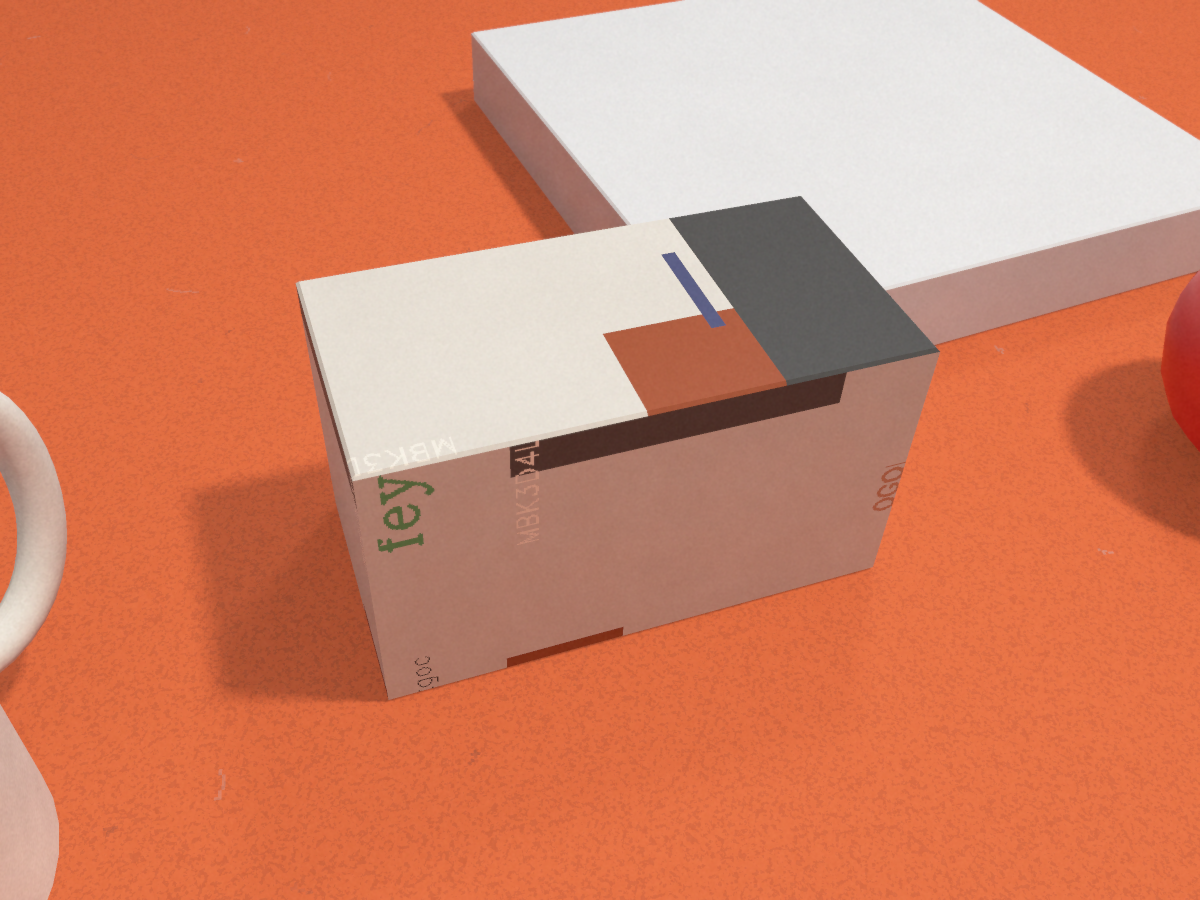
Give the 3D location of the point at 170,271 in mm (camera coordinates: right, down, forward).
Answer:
(-149, -62, 394)

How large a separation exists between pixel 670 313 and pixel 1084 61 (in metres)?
0.384

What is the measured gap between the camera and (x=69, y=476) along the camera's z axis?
1.058 feet

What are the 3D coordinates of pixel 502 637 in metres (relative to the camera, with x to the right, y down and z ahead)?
(-0.023, 0.045, 0.271)

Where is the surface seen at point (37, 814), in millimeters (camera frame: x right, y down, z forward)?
(-115, 75, 233)

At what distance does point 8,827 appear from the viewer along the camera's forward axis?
21.8 centimetres

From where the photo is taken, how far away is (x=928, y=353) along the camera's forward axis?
0.837 ft

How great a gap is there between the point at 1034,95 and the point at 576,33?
0.185 meters

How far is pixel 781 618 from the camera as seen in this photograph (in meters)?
0.295

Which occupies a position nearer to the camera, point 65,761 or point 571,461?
point 571,461

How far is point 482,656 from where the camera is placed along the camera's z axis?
274mm

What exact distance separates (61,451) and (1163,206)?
0.363 m

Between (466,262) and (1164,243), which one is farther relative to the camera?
(1164,243)

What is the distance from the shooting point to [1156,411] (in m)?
0.360

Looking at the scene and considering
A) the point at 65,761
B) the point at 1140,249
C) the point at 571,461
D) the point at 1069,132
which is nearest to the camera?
the point at 571,461

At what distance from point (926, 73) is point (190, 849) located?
1.265ft

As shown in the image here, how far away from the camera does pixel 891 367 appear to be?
0.254m

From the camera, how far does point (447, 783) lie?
0.846 ft

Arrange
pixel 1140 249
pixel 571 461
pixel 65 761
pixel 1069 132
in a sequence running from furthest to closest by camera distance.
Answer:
1. pixel 1069 132
2. pixel 1140 249
3. pixel 65 761
4. pixel 571 461

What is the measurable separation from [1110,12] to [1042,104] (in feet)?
0.628

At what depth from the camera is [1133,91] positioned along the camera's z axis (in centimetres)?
52.0

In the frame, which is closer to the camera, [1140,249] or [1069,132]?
[1140,249]

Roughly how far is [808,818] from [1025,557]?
0.106 meters
